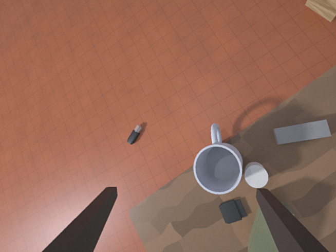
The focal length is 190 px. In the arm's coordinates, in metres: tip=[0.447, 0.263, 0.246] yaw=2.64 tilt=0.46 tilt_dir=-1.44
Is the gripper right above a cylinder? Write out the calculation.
Cylinder: pixel (256, 175)
Spot straight below the gripper: (226, 154)
Offset right in the picture ≈ 0.052 m
Offset up in the picture ≈ -0.030 m
Picture right, in the arm's axes = (cos(yaw), sin(yaw)) = (cos(2.64), sin(2.64)) = (-0.877, 0.481)
Picture up, in the arm's axes = (-sin(yaw), cos(yaw)) = (-0.481, -0.877)
Move = offset right × picture right + offset up × picture up = 0.052 × (-0.877, 0.481) + (-0.030) × (-0.481, -0.877) = (-0.031, 0.051) m
Target = tip + move = (0.447, 0.263) + (-0.031, 0.051) = (0.416, 0.314) m
Distance to move = √((-0.031)² + 0.051²) = 0.060 m
Lined up (within 0.02 m)? 0.060 ≥ 0.02, so no
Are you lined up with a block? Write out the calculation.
Block: pixel (302, 132)
Spot straight below the gripper: (226, 154)
Offset right in the picture ≈ 0.131 m
Offset up in the picture ≈ 0.042 m
Picture right, in the arm's axes = (cos(yaw), sin(yaw)) = (cos(2.64), sin(2.64)) = (-0.877, 0.481)
Picture up, in the arm's axes = (-sin(yaw), cos(yaw)) = (-0.481, -0.877)
Move = offset right × picture right + offset up × picture up = 0.131 × (-0.877, 0.481) + 0.042 × (-0.481, -0.877) = (-0.135, 0.026) m
Target = tip + move = (0.447, 0.263) + (-0.135, 0.026) = (0.312, 0.289) m
Distance to move = √((-0.135)² + 0.026²) = 0.137 m
Lined up (within 0.02 m)? 0.137 ≥ 0.02, so no
